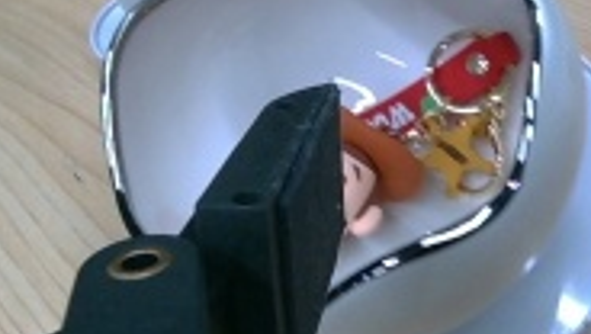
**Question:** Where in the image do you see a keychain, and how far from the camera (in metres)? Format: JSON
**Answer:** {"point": [448, 107], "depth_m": 0.23}

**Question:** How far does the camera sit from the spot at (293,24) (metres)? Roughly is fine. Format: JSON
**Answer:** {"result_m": 0.25}

